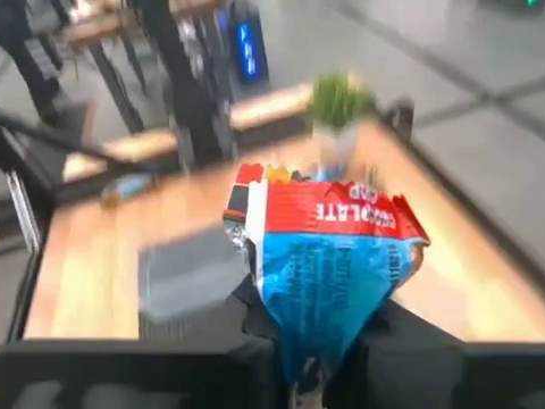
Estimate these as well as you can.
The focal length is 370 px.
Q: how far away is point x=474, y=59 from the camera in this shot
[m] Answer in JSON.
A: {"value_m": 2.637}
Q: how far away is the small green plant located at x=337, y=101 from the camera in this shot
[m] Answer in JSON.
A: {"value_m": 0.651}
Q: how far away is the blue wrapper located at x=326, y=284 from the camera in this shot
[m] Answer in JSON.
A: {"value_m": 0.068}
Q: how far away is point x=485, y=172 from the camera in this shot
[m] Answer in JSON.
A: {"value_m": 1.830}
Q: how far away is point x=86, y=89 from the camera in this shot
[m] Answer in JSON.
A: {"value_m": 3.073}
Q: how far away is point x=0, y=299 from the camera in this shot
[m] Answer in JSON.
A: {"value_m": 0.611}
